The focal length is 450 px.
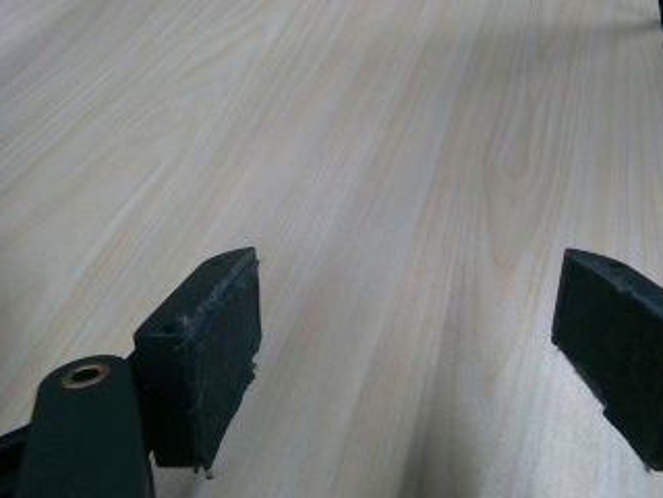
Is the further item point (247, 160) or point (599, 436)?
point (247, 160)

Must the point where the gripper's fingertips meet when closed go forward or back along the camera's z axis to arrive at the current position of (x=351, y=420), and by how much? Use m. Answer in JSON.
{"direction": "forward", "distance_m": 0.028}

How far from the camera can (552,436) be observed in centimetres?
13.0

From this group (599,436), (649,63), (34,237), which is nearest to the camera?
(599,436)

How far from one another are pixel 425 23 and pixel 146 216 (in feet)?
0.662

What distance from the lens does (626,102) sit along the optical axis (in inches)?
8.54

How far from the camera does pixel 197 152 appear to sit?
0.726 ft

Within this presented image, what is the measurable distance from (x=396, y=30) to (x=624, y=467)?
25.3 cm

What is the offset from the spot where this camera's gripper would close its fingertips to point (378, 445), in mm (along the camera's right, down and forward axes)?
(-5, 52, 23)

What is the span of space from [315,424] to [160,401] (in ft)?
0.257

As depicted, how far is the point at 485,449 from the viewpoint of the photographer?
5.14 inches

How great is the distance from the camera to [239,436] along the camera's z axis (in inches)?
5.54

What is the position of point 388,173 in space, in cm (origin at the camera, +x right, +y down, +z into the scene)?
(2.6, -3.4, 20.2)

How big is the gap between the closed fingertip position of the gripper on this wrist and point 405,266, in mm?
60

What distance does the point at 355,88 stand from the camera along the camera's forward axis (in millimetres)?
242

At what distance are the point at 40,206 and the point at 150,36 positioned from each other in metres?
0.142

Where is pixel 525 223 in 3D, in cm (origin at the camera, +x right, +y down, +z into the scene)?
(8.0, -1.1, 17.8)

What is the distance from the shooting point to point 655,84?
22.4 centimetres

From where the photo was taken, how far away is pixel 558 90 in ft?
0.745

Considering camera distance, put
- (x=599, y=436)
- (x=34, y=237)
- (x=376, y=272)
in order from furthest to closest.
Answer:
(x=34, y=237) → (x=376, y=272) → (x=599, y=436)

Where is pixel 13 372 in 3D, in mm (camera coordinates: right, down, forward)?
(-108, 42, 162)

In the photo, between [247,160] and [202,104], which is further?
[202,104]

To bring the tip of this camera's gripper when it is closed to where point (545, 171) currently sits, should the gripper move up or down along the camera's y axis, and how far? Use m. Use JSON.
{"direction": "up", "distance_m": 0.042}

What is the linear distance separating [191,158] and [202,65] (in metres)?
0.080

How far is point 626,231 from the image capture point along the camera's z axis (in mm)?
171

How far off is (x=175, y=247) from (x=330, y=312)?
71 millimetres

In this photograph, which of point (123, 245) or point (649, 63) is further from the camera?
point (649, 63)
